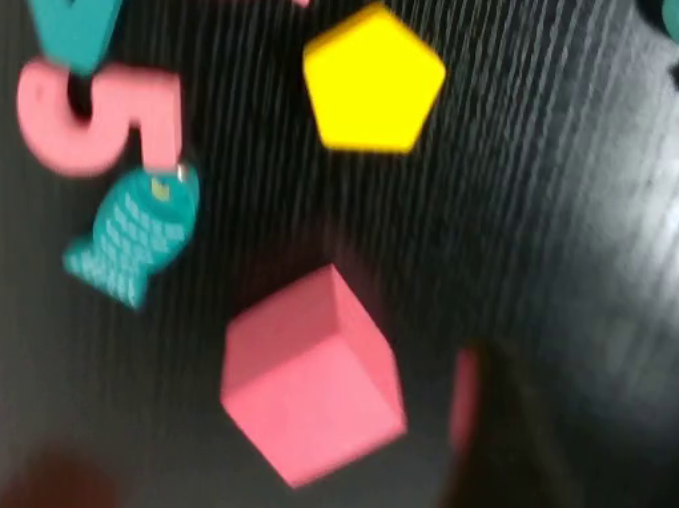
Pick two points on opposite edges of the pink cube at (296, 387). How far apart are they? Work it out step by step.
Real size ≈ 4.8 cm
Edges: (235, 421), (385, 338)
Size in pixels = √((385 - 235)² + (421 - 338)²) = 171 px
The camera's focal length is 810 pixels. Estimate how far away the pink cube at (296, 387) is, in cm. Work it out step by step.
Distance = focal length × real size / size in pixels = 810 × 4.8 / 171 = 22.7 cm
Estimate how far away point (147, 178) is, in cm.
21.0
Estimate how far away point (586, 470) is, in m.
0.255
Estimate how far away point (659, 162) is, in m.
0.213
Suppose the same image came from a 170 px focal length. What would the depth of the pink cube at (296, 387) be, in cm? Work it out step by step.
Distance = focal length × real size / size in pixels = 170 × 4.8 / 171 = 4.8 cm
